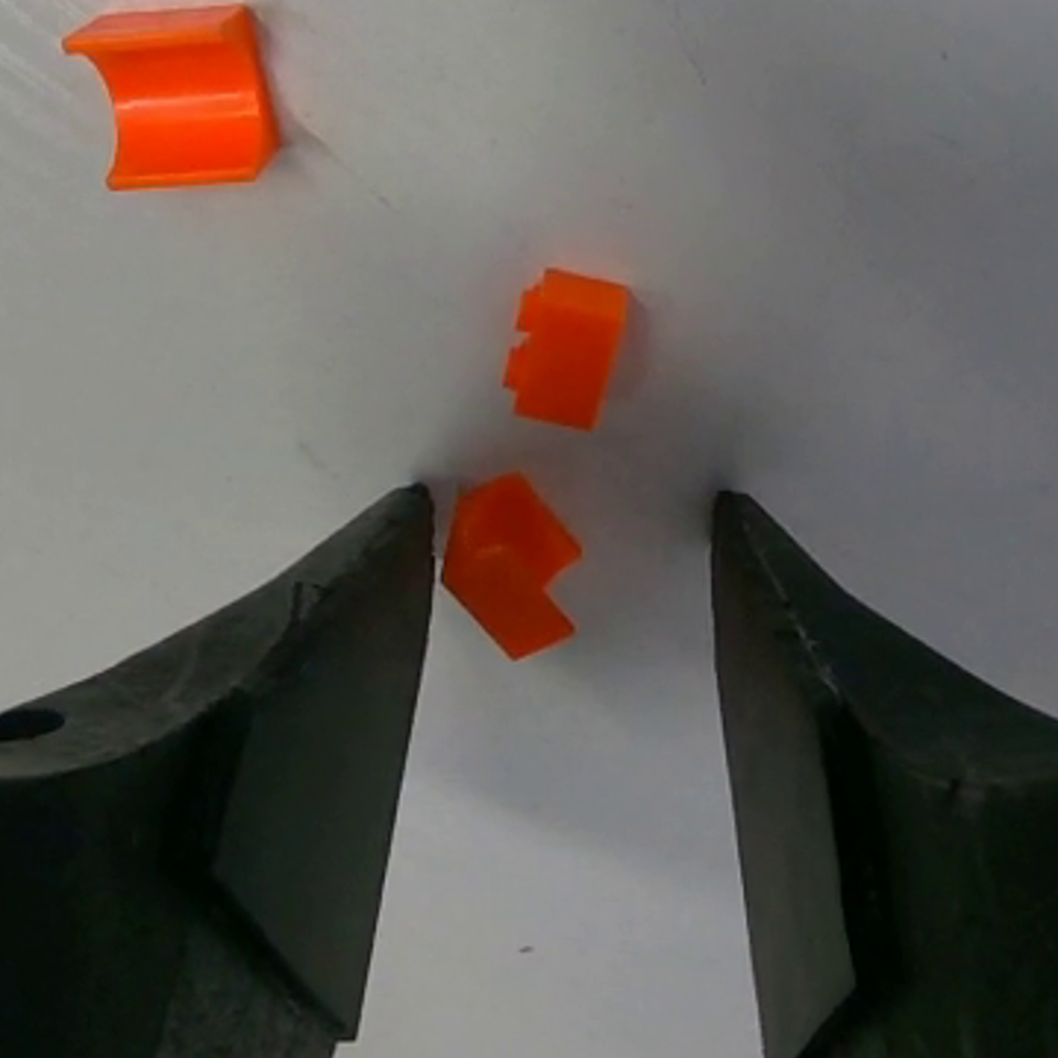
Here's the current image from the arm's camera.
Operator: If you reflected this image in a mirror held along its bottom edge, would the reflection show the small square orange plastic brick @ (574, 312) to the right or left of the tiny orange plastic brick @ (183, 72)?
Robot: Right.
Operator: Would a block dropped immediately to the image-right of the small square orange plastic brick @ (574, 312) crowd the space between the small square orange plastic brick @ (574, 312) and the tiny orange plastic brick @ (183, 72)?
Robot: No.
